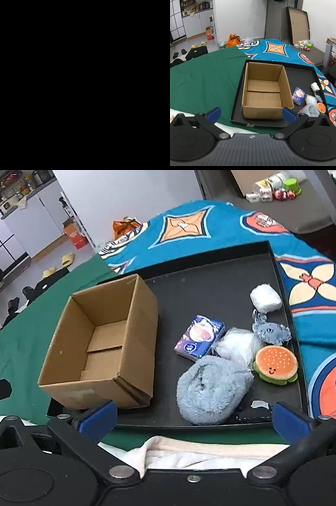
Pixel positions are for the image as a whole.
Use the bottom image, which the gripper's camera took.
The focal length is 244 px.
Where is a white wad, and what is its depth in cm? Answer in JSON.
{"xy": [265, 298], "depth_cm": 36.5}
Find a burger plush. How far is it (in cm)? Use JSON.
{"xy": [277, 363], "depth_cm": 29.9}
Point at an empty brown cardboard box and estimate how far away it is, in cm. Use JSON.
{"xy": [103, 344], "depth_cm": 43.7}
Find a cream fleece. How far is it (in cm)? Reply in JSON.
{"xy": [213, 451], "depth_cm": 27.5}
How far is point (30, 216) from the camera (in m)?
1.939
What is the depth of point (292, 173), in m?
0.695
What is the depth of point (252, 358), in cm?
31.9
